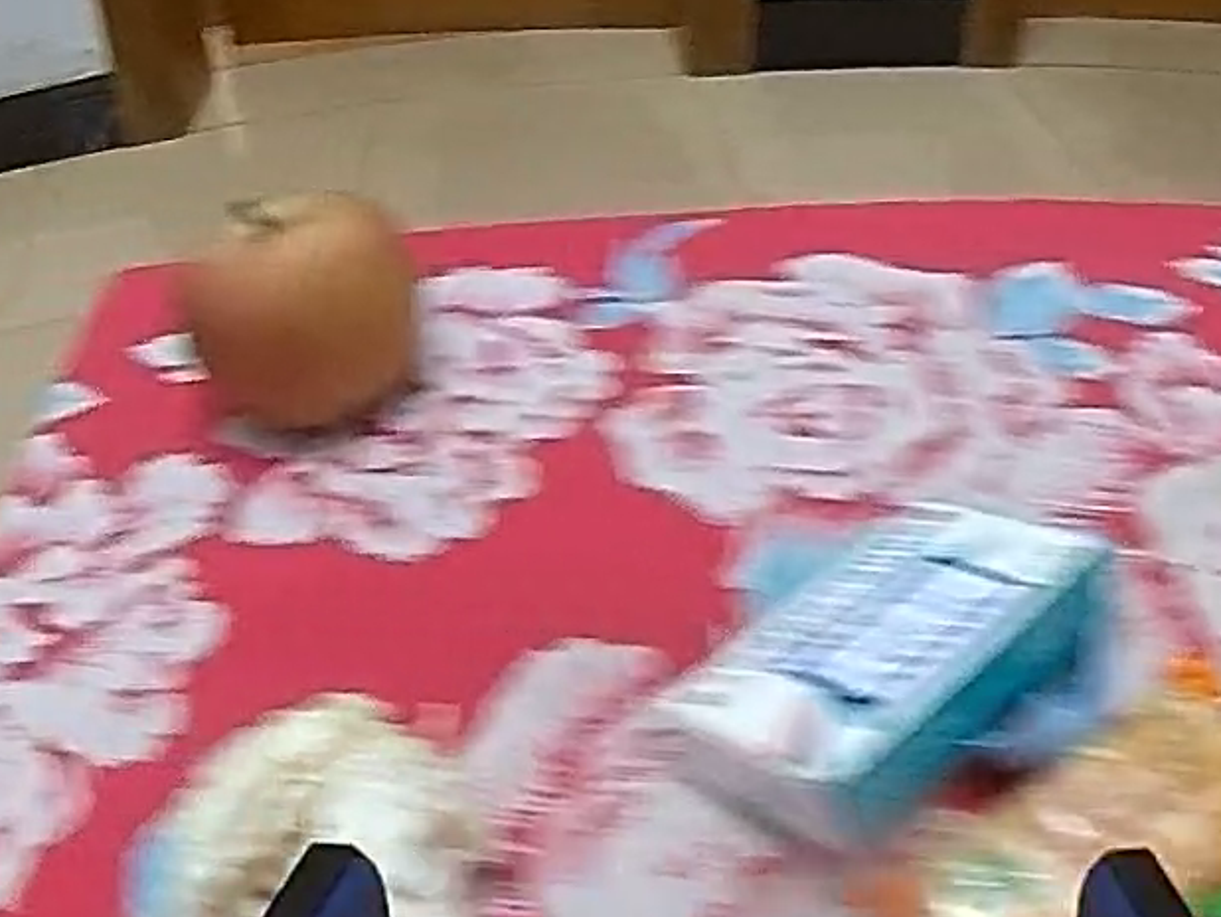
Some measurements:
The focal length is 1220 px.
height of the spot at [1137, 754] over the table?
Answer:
Its height is 2 cm.
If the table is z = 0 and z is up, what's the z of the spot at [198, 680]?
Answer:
It's 0 cm up.
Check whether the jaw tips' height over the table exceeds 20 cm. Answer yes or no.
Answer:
no
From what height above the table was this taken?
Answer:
The camera is at 21 cm.
